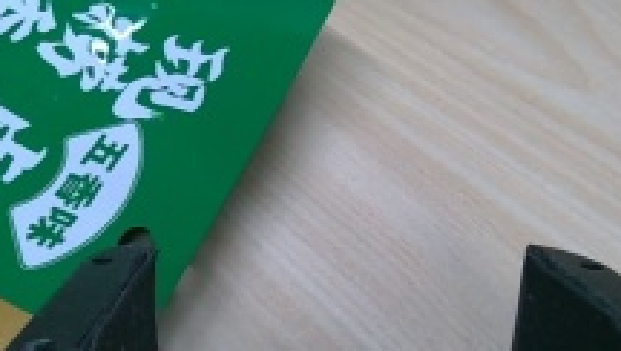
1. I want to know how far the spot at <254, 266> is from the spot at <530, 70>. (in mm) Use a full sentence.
Measured point to point, the spot at <254, 266> and the spot at <530, 70> are 97 millimetres apart.
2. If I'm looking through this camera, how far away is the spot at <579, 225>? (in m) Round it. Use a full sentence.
Along the camera's viewing axis, the spot at <579, 225> is 0.15 metres out.
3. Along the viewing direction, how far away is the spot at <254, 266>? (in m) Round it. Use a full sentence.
The spot at <254, 266> sits 0.14 metres from the camera.
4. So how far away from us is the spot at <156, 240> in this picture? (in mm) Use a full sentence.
The spot at <156, 240> is at a depth of 132 millimetres.
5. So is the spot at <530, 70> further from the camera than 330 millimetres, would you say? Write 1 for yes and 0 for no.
0
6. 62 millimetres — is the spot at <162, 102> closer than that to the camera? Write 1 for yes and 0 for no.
0
